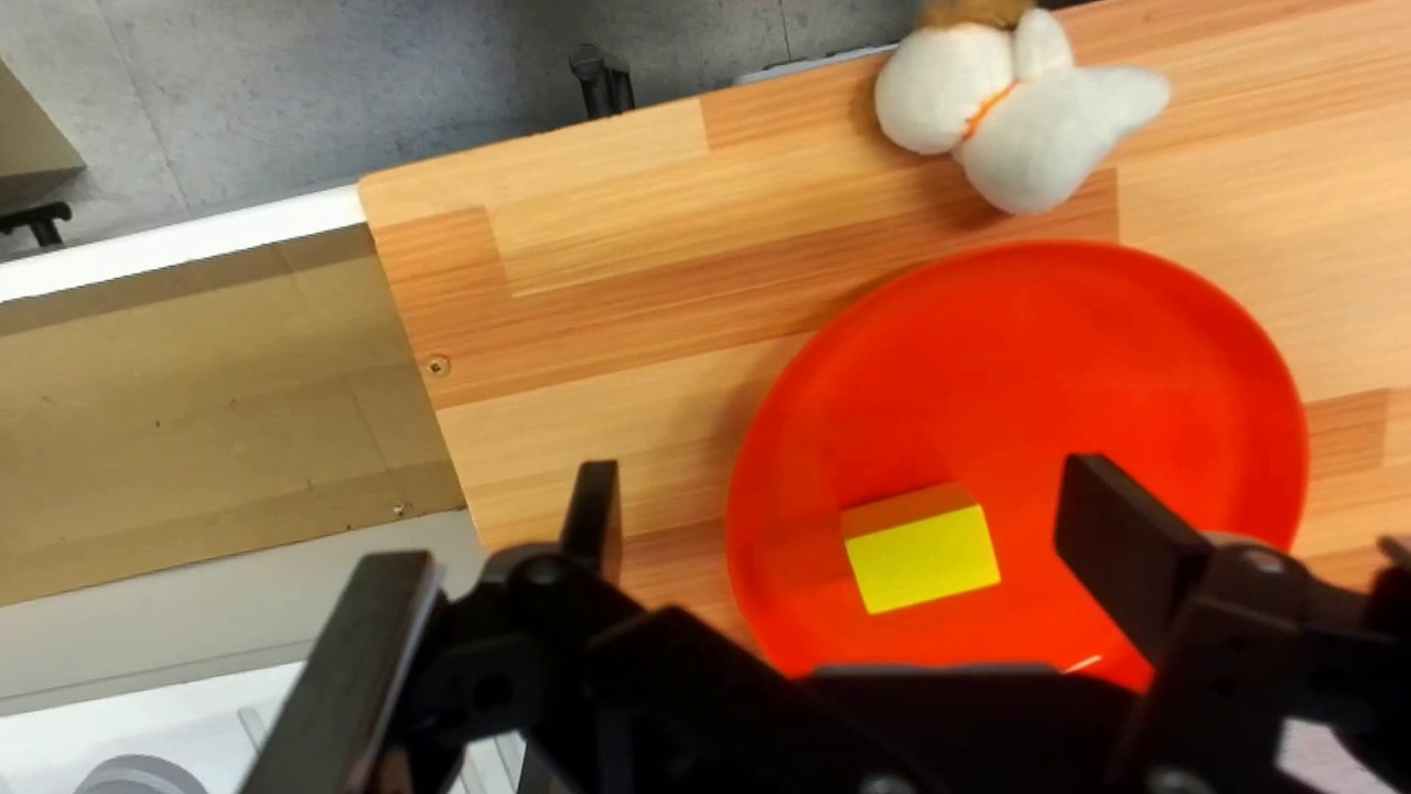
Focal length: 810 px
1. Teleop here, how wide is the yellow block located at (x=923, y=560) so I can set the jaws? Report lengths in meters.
Somewhere near 0.042 meters.
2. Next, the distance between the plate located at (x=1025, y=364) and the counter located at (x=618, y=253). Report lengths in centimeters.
Around 13.6 centimeters.
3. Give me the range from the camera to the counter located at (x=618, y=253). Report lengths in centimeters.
Depth: 25.1 centimeters.
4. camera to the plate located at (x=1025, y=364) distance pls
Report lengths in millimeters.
Approximately 263 millimeters.
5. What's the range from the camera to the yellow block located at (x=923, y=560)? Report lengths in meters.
About 0.245 meters.
